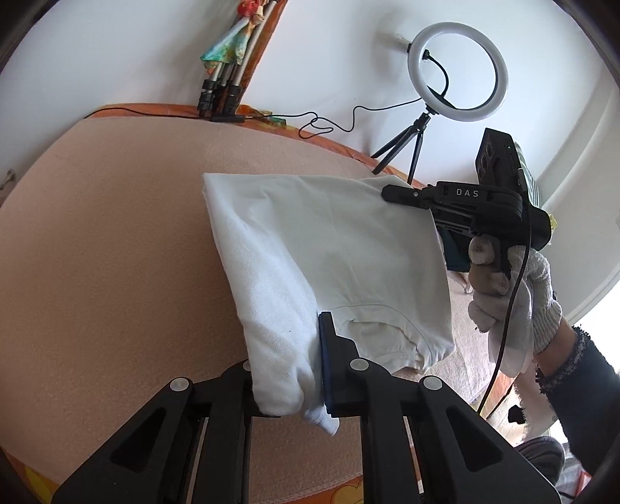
Between the spot at pixel x=260, y=107 and the spot at pixel x=444, y=328, what's closest to the camera? Tell me briefly.
That's the spot at pixel x=444, y=328.
Between the spot at pixel x=157, y=333 and the spot at pixel x=188, y=227, what's closest to the camera? Tell me briefly.
That's the spot at pixel x=157, y=333.
Between the spot at pixel x=262, y=413 and the spot at pixel x=471, y=209, what's closest to the camera? Tell me briefly.
That's the spot at pixel x=262, y=413.
The spot at pixel x=247, y=66 is how far from the camera? Tell me briefly.
32 centimeters.
Please estimate how far the spot at pixel x=188, y=227 lies from the spot at pixel x=260, y=107. Tell me briefly.
Estimated: 39 centimeters.
How far is the spot at pixel x=262, y=413 from the spot at pixel x=471, y=209? Tell me briefly.
My estimate is 20 centimeters.
How far from the spot at pixel x=247, y=66 is the spot at pixel x=157, y=333? Tell me briefly.
Roughly 44 centimeters in a straight line.
